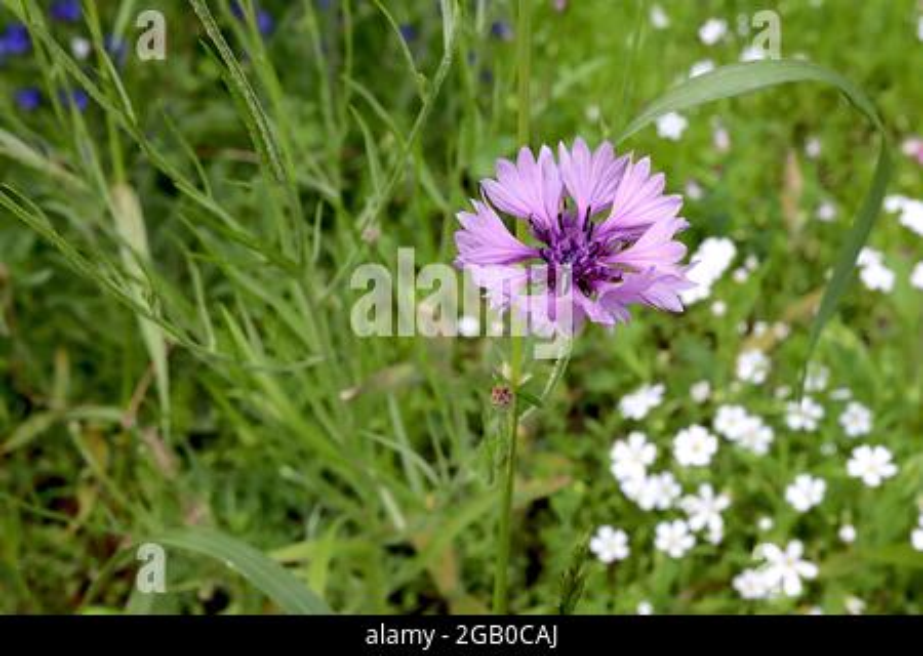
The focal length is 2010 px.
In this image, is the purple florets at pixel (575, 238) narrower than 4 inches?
yes
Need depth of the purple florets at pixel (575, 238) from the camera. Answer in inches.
15.1 inches
